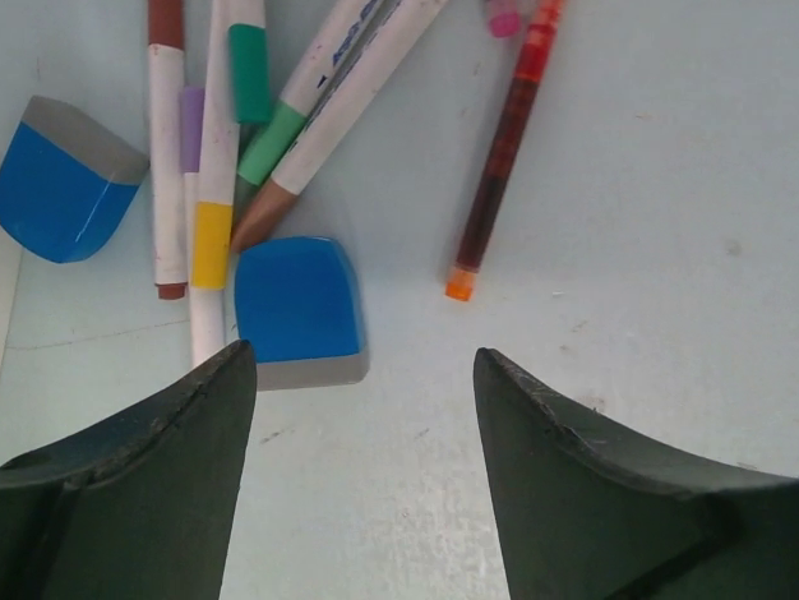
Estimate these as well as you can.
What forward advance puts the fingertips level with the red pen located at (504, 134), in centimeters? I'd say 7.5 centimeters.
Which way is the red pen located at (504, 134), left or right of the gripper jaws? I'm going with right.
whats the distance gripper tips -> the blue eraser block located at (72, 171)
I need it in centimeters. Close to 13.0 centimeters.
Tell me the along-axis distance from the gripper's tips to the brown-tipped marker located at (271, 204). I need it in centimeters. The brown-tipped marker located at (271, 204) is 6.8 centimeters ahead.
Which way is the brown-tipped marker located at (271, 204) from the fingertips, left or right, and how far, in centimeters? 3.2 centimeters left or so.
